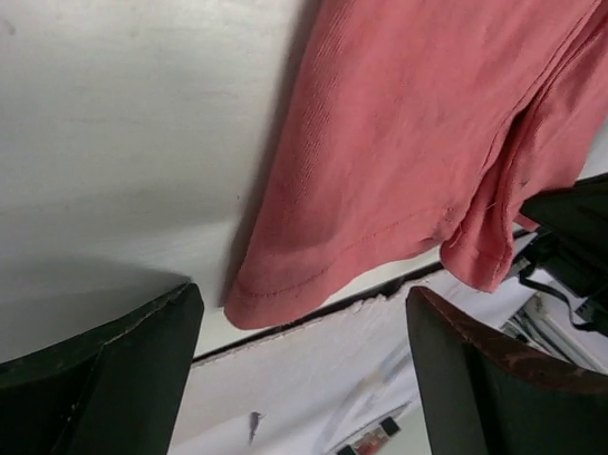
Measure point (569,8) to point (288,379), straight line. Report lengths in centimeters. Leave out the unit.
23.7
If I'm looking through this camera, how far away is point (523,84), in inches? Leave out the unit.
6.5
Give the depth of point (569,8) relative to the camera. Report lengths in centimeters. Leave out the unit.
14.8
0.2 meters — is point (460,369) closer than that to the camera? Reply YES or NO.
YES
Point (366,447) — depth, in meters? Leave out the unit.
0.781
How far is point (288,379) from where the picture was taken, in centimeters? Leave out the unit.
27.7
